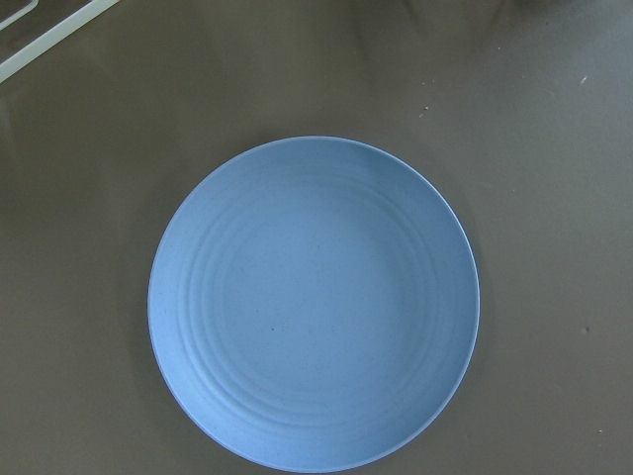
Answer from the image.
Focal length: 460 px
The z-distance from the camera to the blue plate @ (315, 302) is 34 cm.
The segment joining the surface at (396, 50) and the blue plate @ (315, 302) has a length of 21 cm.
In this image, the depth of the surface at (211, 117) is roughly 35 cm.
The estimated distance from the surface at (271, 355) to the surface at (495, 24) is 32 cm.
The surface at (457, 346) has a depth from the camera of 33 cm.
From where the picture was taken, the surface at (368, 301) is about 34 cm away.
The estimated depth of the surface at (396, 50) from the camera is 36 cm.
